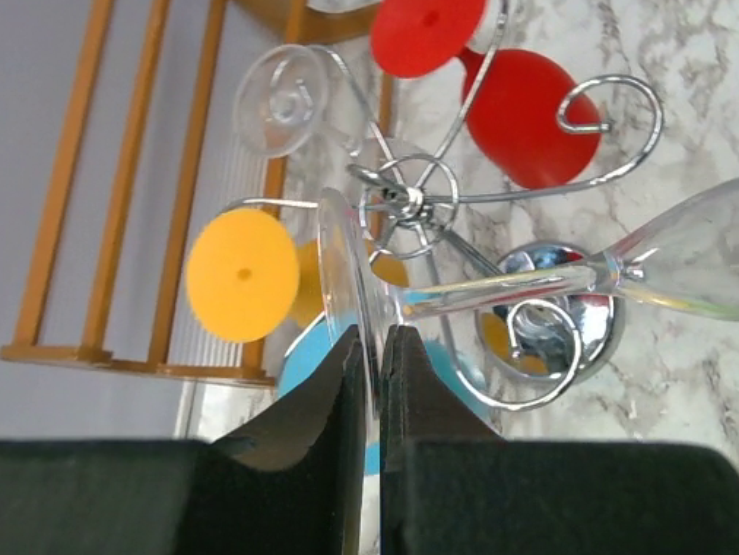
camera range to the spot at (279, 257)	318 mm
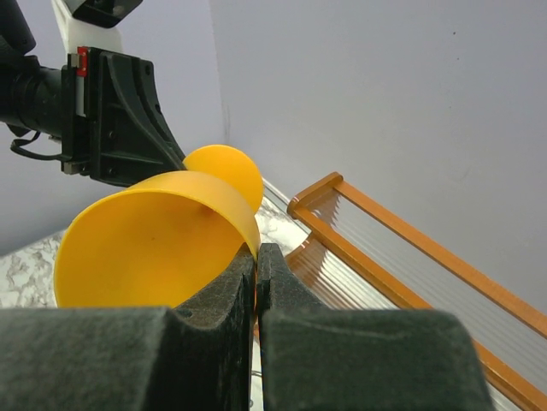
camera range to the spot at (502, 85)	397 mm
